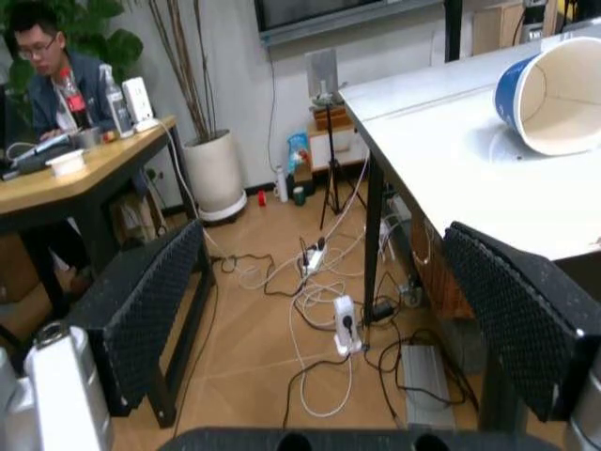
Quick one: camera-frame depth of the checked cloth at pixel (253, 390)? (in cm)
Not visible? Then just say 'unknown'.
unknown

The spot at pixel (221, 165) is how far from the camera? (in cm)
about 222 cm

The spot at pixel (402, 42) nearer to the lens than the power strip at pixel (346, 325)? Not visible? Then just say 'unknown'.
no

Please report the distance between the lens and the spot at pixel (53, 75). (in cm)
about 158 cm

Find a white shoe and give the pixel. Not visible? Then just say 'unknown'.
unknown

